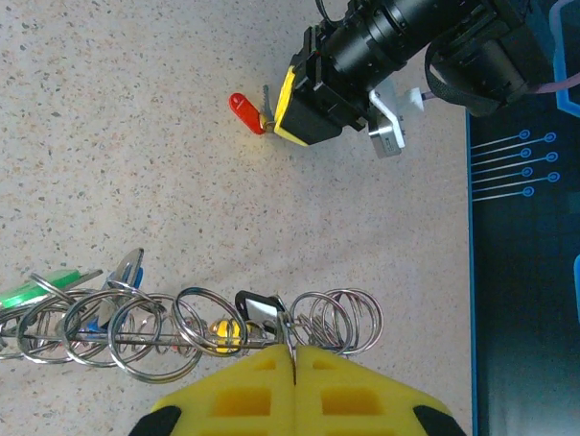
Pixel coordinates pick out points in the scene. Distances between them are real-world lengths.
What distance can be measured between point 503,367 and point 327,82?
0.58 m

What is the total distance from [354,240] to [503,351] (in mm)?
377

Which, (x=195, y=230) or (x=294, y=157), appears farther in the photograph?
(x=294, y=157)

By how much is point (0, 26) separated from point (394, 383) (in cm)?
32.4

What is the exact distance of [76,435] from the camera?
0.807 ft

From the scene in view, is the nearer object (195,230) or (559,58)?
(195,230)

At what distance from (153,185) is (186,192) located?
0.03m

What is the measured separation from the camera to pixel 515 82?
267 mm

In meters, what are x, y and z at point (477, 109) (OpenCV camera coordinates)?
(0.147, -0.084, 0.293)

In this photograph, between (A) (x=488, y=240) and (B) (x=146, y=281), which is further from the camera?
(A) (x=488, y=240)

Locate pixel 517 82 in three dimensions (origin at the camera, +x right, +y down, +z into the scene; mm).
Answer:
(162, -97, 267)

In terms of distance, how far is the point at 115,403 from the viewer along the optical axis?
0.26 meters

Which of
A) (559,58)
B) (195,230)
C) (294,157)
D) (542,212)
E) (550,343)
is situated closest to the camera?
(195,230)

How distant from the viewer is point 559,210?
610mm

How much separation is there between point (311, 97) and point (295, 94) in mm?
13

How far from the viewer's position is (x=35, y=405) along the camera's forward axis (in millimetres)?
235

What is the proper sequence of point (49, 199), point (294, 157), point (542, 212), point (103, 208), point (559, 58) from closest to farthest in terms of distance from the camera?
point (49, 199)
point (103, 208)
point (294, 157)
point (542, 212)
point (559, 58)

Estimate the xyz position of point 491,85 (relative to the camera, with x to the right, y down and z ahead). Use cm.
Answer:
(14.7, -9.6, 27.3)

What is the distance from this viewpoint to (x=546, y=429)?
55.1cm

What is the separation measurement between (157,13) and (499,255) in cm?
64.1

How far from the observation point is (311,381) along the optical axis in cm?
7.1

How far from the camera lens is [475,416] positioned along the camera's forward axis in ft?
2.01

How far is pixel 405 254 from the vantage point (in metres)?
0.53
